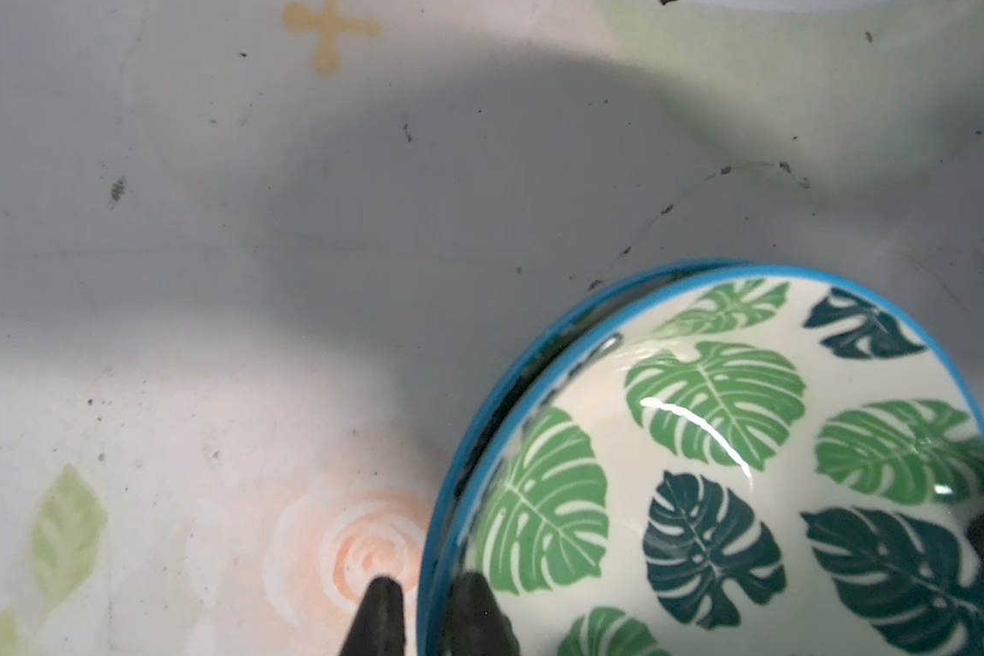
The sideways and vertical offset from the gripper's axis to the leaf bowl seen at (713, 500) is 7.4 cm to the right and 3.6 cm down.
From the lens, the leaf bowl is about 15.1 cm away.
